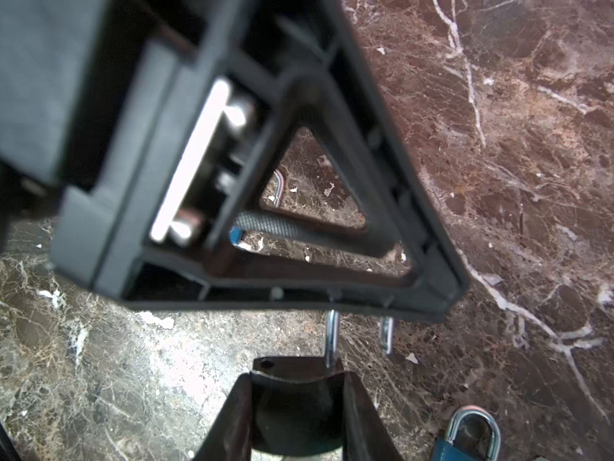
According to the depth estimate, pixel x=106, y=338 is 20.3 centimeters from the camera.
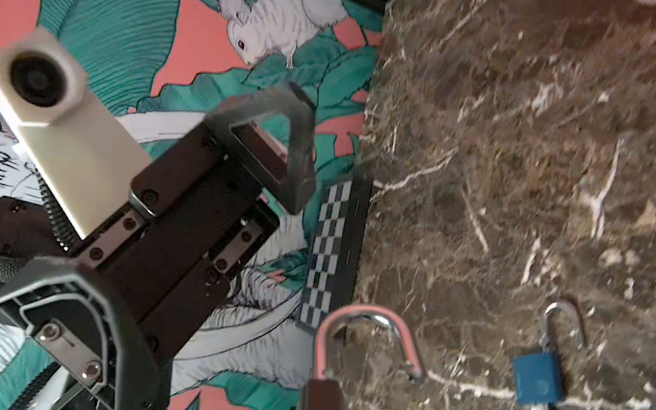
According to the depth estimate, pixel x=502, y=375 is 38.7 centimeters from the camera.
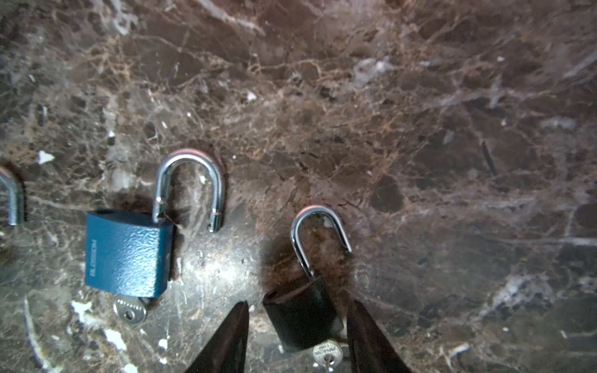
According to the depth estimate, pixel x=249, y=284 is 11.1 centimeters from the camera.
